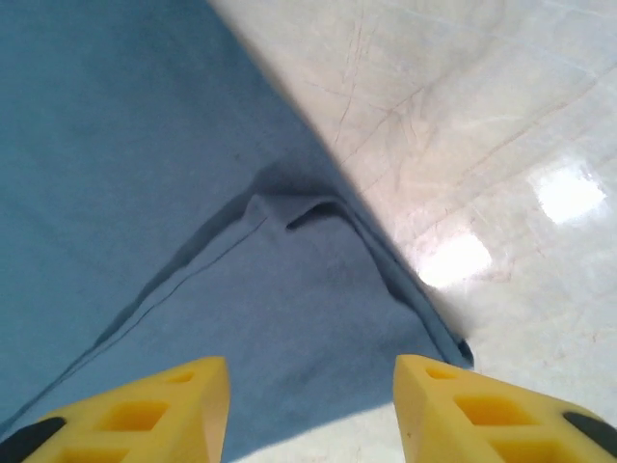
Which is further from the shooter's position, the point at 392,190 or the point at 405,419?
the point at 392,190

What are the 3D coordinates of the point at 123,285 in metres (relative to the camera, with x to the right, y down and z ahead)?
(-0.089, 0.026, 0.186)

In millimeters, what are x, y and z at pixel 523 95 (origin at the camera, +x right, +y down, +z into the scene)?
(69, -44, 119)

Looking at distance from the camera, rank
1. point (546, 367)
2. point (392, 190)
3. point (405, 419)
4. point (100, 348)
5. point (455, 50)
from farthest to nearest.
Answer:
point (100, 348) → point (546, 367) → point (392, 190) → point (455, 50) → point (405, 419)

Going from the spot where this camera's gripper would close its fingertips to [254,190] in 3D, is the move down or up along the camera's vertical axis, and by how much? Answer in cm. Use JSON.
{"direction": "up", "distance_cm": 5.2}

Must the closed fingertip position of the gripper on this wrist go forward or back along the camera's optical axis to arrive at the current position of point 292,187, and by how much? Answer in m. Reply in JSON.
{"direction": "forward", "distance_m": 0.054}

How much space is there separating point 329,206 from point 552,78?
0.083 m

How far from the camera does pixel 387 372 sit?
0.597ft

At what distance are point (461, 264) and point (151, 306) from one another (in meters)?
0.146

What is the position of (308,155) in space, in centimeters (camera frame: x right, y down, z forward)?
(0.1, -2.8, 14.0)

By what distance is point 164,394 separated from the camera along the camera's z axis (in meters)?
0.071

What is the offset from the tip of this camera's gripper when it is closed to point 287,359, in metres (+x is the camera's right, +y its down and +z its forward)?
(-0.010, 0.028, 0.097)

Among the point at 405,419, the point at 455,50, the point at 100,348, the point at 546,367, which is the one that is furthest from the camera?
the point at 100,348

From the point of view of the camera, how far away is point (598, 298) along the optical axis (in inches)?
5.74

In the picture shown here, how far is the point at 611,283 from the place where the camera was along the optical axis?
142mm

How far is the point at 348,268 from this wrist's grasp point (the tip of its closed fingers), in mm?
71

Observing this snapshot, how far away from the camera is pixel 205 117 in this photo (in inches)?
5.51

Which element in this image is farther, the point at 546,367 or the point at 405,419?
the point at 546,367

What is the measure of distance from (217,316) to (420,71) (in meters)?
0.138

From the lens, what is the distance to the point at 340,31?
0.393 ft

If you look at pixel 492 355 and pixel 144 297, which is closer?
pixel 492 355

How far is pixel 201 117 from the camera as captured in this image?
0.460 ft

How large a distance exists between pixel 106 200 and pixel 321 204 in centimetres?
9.5

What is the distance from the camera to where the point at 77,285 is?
19.2 cm

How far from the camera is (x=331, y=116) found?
13.2 centimetres

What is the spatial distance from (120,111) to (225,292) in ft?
0.289

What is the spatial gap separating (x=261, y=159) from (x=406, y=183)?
0.179 feet
